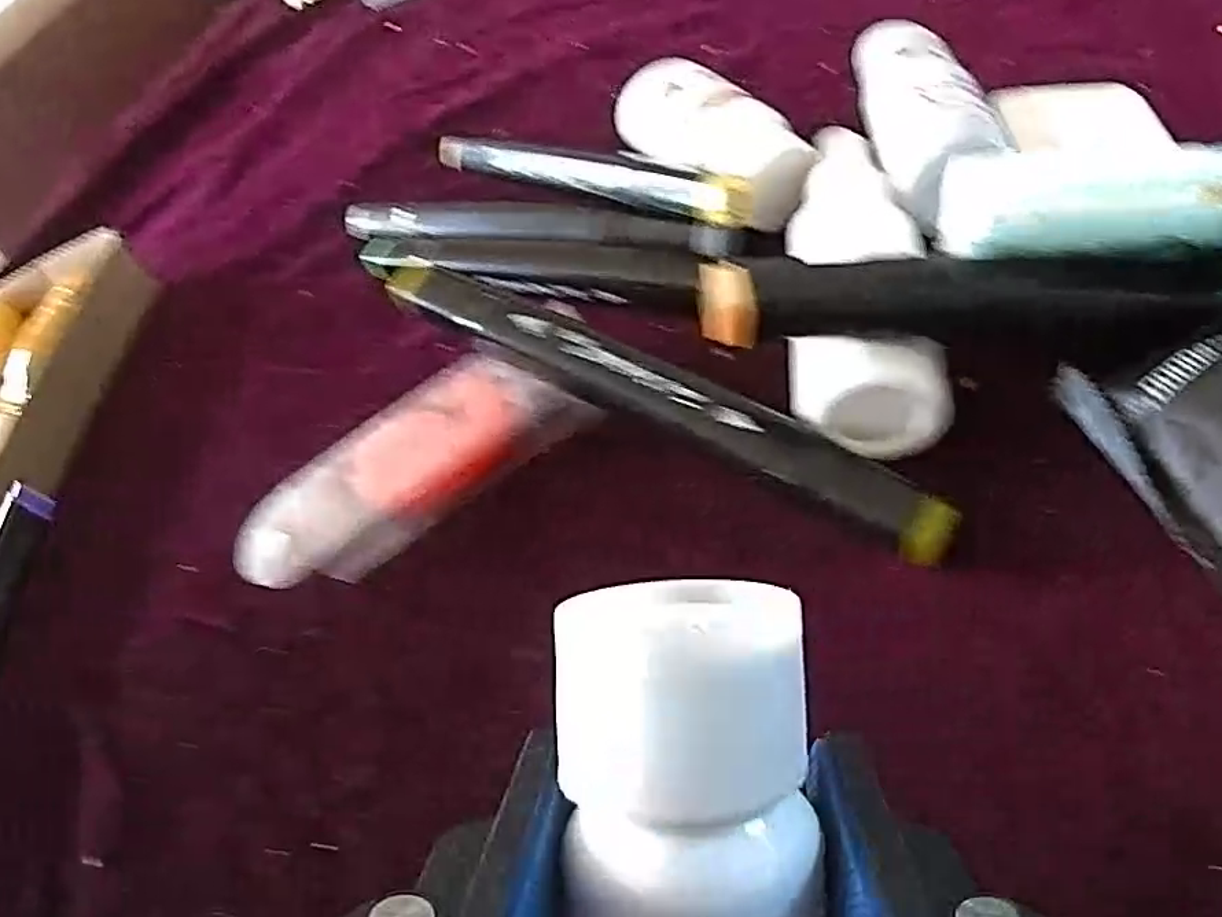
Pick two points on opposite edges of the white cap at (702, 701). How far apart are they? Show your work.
Physical span ≈ 2.7 cm
Edge pixels: (557, 707), (804, 698)
Apparent span = √((804 - 557)² + (707 - 698)²) = 247 px
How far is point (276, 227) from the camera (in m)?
0.310
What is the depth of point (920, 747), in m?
0.145
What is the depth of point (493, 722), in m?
0.171
